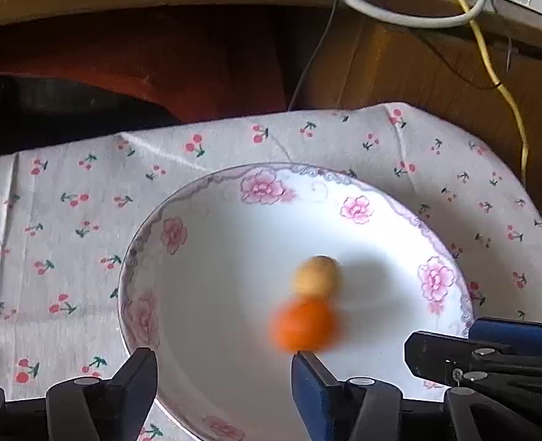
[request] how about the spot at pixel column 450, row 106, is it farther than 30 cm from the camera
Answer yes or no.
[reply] Yes.
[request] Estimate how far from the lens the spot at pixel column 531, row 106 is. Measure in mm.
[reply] The camera is 398 mm from the spot at pixel column 531, row 106.
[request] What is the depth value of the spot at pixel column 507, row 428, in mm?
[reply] Depth: 78 mm.
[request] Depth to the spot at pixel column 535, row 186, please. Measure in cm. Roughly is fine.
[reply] 47 cm, roughly.
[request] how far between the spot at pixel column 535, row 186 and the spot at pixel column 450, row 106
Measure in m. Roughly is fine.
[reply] I get 0.18 m.
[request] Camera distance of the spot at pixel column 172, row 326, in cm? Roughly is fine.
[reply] I'd estimate 22 cm.
